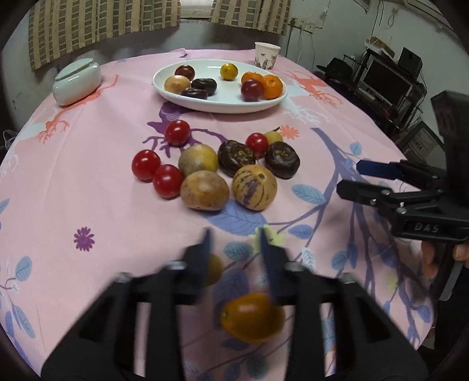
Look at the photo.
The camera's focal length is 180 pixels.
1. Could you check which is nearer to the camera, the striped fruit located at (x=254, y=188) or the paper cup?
striped fruit
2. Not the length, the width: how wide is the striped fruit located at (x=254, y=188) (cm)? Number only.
4.0
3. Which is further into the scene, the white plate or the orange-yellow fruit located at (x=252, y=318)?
white plate
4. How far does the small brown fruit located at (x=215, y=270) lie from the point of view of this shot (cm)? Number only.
11.7
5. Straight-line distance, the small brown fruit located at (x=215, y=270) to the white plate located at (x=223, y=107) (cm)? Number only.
19.7
